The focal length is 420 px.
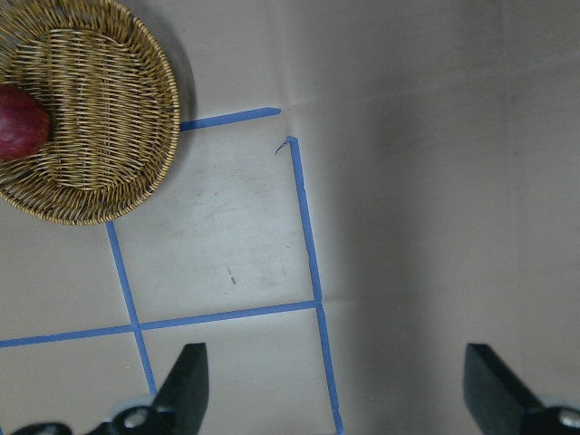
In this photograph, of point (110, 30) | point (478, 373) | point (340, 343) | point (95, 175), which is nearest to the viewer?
point (478, 373)

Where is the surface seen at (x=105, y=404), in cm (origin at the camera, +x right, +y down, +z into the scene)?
(-24.9, 24.8, 55.2)

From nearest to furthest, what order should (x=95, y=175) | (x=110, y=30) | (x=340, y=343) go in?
(x=110, y=30) < (x=95, y=175) < (x=340, y=343)

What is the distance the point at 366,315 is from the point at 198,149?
0.926 feet

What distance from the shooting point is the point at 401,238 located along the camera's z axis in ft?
1.61

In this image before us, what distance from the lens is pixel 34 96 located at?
459 millimetres

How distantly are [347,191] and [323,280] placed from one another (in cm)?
11.1

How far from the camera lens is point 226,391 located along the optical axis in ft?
1.77

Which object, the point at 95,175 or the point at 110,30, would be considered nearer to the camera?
the point at 110,30

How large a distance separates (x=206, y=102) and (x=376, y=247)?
0.840ft

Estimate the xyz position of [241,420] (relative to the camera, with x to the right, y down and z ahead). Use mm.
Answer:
(-69, 268, 549)

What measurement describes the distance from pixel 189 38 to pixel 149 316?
33.2cm

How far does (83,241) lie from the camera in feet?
1.66

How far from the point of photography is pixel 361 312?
51.1cm

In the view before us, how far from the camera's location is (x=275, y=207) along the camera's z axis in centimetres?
48.9

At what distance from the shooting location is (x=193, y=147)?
47.8cm

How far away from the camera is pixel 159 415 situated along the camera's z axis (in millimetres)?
107

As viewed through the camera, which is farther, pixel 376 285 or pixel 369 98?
pixel 376 285

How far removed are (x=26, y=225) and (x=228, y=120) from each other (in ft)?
0.91

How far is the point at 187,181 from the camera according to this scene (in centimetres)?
48.6

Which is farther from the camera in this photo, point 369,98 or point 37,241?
point 37,241

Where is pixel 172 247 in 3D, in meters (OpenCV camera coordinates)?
(-0.146, 0.037, 0.503)

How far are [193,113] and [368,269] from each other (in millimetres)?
271
